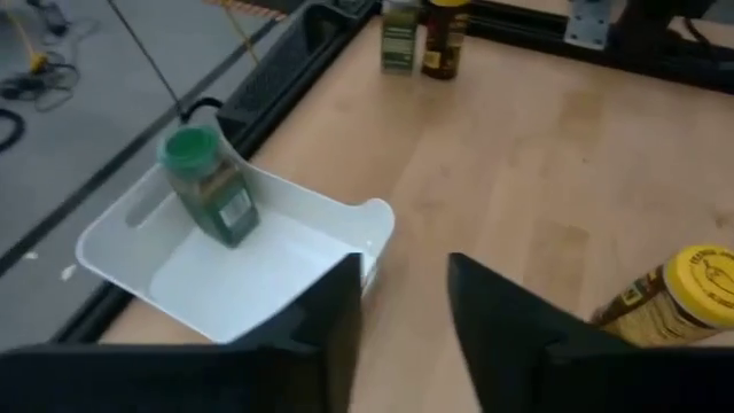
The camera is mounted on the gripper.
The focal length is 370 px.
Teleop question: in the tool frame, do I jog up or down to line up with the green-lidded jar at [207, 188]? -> Down
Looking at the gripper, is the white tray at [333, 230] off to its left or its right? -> Left
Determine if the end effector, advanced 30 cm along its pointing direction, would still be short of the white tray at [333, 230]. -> No
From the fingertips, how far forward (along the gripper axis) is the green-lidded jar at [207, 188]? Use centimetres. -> 16.9 cm
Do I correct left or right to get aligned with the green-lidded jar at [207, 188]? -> Left
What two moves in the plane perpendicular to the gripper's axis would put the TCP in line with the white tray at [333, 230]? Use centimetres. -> Left: 4.5 cm, then down: 7.8 cm
